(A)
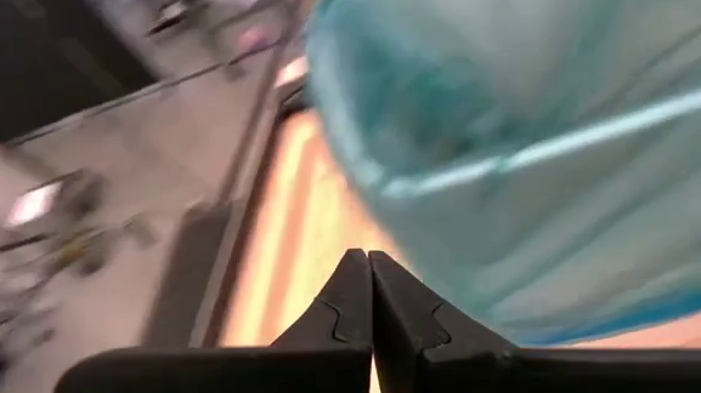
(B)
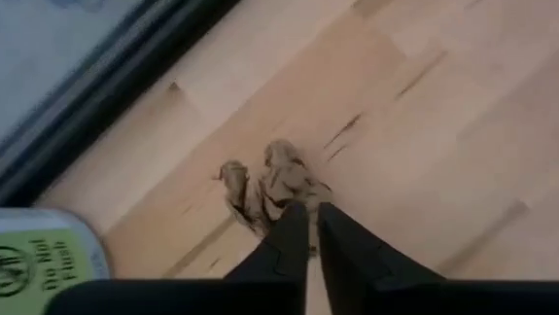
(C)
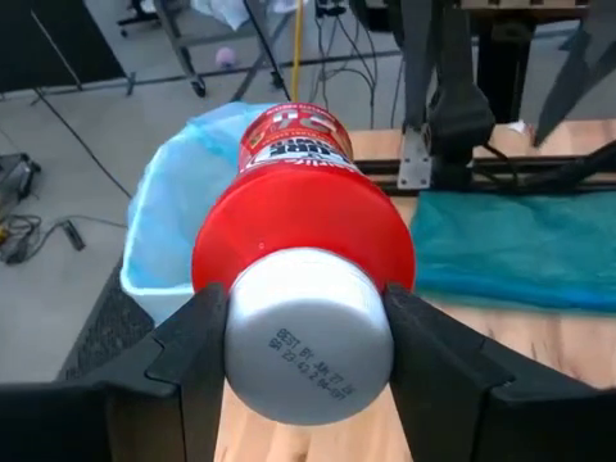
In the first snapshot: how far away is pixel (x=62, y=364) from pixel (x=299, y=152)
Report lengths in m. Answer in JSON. {"answer_m": 1.89}
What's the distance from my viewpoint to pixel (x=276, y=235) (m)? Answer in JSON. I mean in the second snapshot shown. {"answer_m": 0.08}
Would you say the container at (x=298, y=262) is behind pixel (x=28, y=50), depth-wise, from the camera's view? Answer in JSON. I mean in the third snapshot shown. {"answer": false}
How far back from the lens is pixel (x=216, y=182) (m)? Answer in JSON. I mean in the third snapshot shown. {"answer_m": 0.46}
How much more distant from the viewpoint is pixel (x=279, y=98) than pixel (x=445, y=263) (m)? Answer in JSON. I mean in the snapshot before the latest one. {"answer_m": 0.04}
